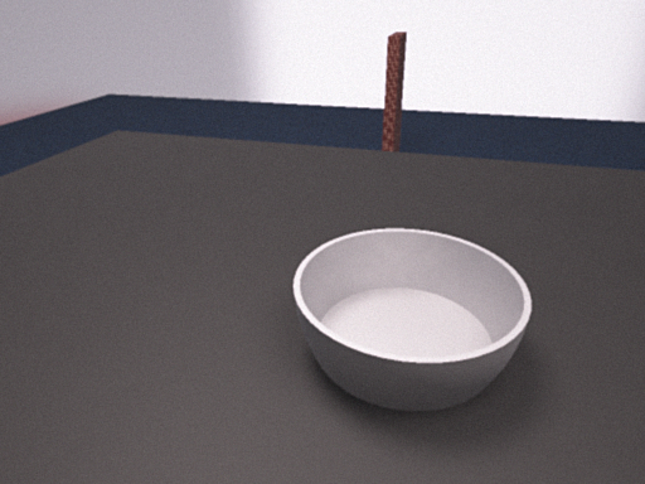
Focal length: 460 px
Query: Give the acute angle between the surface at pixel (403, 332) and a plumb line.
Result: 90°
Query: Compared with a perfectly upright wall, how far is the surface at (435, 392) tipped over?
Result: 14°
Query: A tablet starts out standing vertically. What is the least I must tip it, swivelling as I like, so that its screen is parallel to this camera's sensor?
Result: 29°
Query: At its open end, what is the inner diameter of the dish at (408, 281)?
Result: 13.2 centimetres
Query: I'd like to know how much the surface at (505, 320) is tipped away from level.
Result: 75°
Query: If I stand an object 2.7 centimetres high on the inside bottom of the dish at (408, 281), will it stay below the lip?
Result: yep
